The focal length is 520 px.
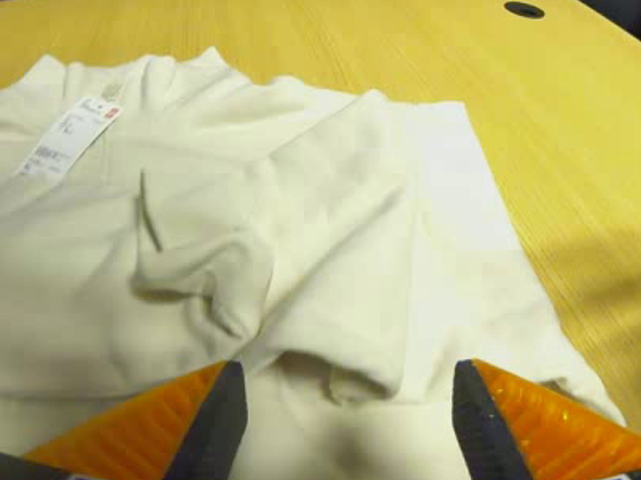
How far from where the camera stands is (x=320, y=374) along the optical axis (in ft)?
0.687

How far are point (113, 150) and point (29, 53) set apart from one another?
22.7 cm

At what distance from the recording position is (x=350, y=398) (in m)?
0.200

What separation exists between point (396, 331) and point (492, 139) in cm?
20.3

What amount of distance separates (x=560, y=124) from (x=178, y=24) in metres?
0.370

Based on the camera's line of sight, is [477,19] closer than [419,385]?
No

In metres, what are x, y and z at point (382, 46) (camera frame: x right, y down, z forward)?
(0.056, -0.199, 0.431)

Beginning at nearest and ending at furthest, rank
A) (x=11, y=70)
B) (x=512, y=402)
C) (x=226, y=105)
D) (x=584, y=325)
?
(x=512, y=402)
(x=584, y=325)
(x=226, y=105)
(x=11, y=70)

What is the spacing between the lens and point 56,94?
0.334 meters

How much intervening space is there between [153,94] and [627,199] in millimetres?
343

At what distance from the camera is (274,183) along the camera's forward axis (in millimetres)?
290

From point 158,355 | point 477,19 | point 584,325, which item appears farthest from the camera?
point 477,19

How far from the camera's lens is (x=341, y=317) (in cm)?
22.0

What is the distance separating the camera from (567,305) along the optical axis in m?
0.251

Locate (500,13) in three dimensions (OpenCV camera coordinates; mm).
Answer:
(206, -288, 500)

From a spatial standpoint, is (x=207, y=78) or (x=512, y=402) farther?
(x=207, y=78)

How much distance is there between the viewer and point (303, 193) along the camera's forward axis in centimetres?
28.9

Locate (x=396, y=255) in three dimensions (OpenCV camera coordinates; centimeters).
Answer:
(3.9, 0.9, 26.0)

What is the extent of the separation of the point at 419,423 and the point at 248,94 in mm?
259

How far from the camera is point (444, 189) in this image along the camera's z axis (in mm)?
309

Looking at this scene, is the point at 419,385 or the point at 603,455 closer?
the point at 603,455

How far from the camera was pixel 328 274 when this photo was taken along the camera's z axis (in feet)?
0.791

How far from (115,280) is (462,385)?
0.157m
